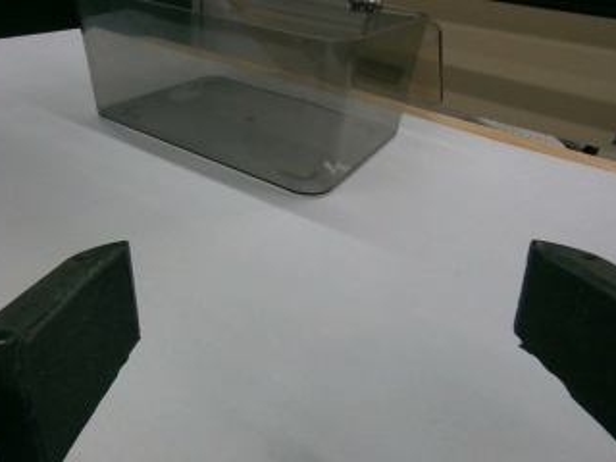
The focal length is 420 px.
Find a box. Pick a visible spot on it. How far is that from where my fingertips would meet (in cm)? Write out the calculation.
Where the fingertips would meet: at (323, 255), depth ≈ 11.2 cm
Box: at (264, 81), depth ≈ 24.5 cm
Forward = object depth - fingertip depth = 24.5 - 11.2 = 13.3 cm
Right of the fingertips ≈ -2.4 cm
Down from the fingertips ≈ -9.4 cm
Straight-line distance = √(forward² + right² + down²) = √(13.3² + (-2.4)² + (-9.4)²) = 16.5 cm
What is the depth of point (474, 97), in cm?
133.9
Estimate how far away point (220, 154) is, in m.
0.294
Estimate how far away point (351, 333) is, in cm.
18.5
